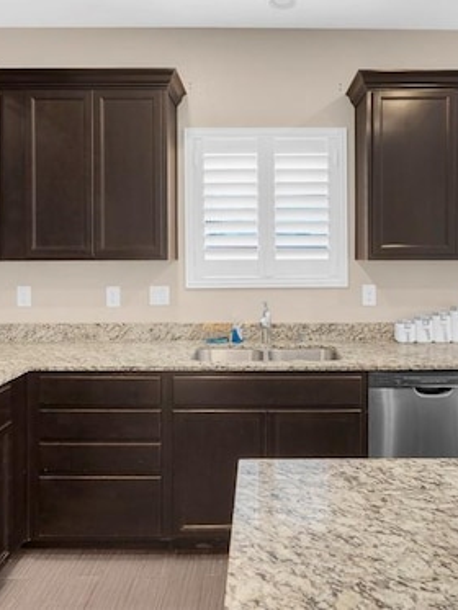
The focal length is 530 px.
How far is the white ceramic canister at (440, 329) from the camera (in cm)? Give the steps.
Endpoints: (440, 312), (440, 342)
Physical size ≈ 18.6 cm
Size in pixels = 342 − 312 = 30 px
Distance from the camera = focal length × physical size / size in pixels = 530 × 18.6 / 30 = 328.6 cm
